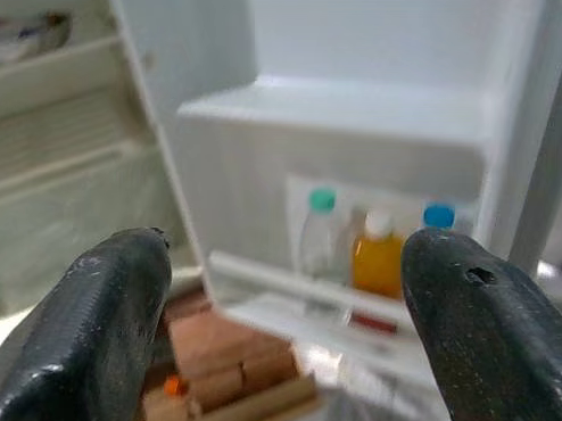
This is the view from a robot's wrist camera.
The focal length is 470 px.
Prompt: Compared to the blue-capped bottle at 437,215, how much farther from the lens is the teal-capped bottle at 319,232?
Response: It's 4.5 in farther away.

Prompt: Please tell me the depth of the orange bottle at 379,255 as seen from the camera.
Response: About 21.0 in from the camera.

Prompt: From where the camera sits, does the spot at 270,2 lie nearer than the lowest door shelf at 312,295? Write 1 for yes and 0 for no.
Response: 1

Prompt: The teal-capped bottle at 319,232 from the lowest door shelf at 312,295, distance?
Response: It's about 3.2 in.

